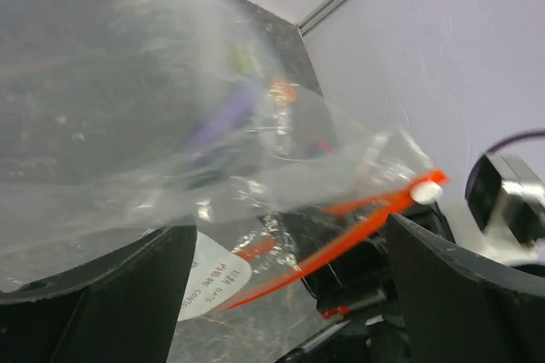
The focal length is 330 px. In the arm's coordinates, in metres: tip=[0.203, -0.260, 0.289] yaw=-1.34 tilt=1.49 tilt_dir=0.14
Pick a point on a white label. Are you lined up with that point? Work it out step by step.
White label: at (210, 293)
Going straight down, the gripper lands at: (79, 309)
Error right in the image: about 0.013 m
Error up in the image: about -0.015 m, ignoring height (the point only appears above the landing spot because of the viewpoint)
Image right, in the arm's axes = (cos(yaw), sin(yaw)) = (cos(-1.34), sin(-1.34)) = (0.229, -0.973)
Image up, in the arm's axes = (-sin(yaw), cos(yaw)) = (0.973, 0.229)
Move = error right * image right + error up * image up = 0.013 * (0.229, -0.973) + (-0.015) * (0.973, 0.229) = (-0.012, -0.016) m
Target = tip + move = (0.203, -0.260) + (-0.012, -0.016) = (0.191, -0.276) m
Distance to move = sqrt((-0.012)^2 + (-0.016)^2) = 0.02000 m
Lined up (within 0.02 m)? 0.02000 >= 0.02, so no
